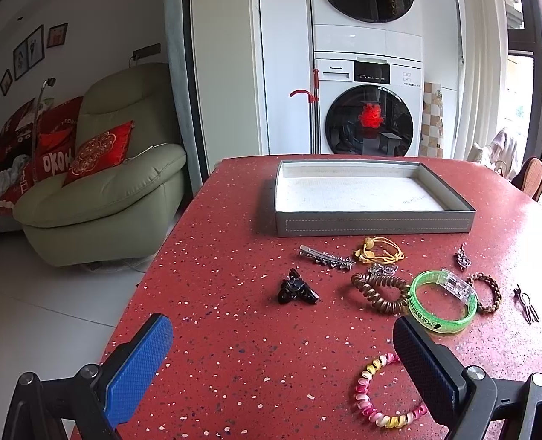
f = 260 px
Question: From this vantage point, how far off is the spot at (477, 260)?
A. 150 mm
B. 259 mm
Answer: B

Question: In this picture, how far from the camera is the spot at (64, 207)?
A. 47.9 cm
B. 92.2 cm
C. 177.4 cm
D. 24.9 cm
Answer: B

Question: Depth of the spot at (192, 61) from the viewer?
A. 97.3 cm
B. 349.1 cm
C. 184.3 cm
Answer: A

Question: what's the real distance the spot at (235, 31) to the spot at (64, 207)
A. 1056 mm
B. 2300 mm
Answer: A

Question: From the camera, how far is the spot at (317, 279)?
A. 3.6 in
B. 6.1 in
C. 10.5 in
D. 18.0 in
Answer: C

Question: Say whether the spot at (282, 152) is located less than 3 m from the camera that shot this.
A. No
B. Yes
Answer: B

